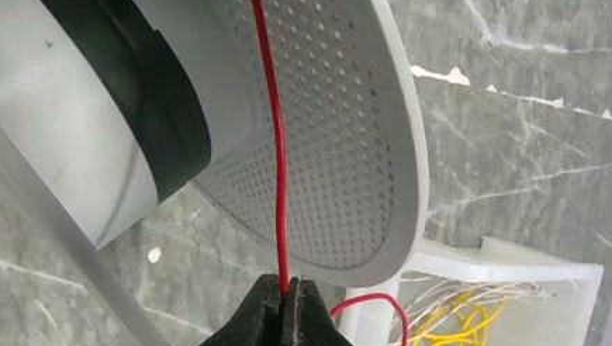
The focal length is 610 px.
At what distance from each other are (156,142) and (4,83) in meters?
0.037

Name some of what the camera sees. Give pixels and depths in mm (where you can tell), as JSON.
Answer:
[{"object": "red cable", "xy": [277, 134]}, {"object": "perforated flange", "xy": [338, 120], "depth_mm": 142}]

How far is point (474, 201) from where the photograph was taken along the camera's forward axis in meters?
0.443

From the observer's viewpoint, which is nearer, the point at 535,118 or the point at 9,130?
the point at 9,130

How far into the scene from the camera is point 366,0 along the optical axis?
0.360ft

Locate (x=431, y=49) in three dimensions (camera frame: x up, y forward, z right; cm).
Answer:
(7.7, 39.0, 7.9)

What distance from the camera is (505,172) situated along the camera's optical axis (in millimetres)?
457

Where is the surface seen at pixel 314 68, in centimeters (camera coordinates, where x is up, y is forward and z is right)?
(2.3, 13.7, 0.2)

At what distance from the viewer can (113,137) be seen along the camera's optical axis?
14.6 cm

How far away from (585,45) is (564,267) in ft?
0.649

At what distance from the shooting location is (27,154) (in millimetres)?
135

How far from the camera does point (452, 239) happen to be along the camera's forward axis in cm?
43.6

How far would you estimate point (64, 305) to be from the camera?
28.4 cm

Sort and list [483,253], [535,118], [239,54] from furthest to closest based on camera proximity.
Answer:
[535,118] → [483,253] → [239,54]

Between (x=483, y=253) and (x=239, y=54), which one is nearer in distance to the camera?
(x=239, y=54)

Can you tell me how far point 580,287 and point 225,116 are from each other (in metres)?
0.336

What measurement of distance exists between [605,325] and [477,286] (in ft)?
0.844

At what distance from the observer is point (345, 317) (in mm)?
351
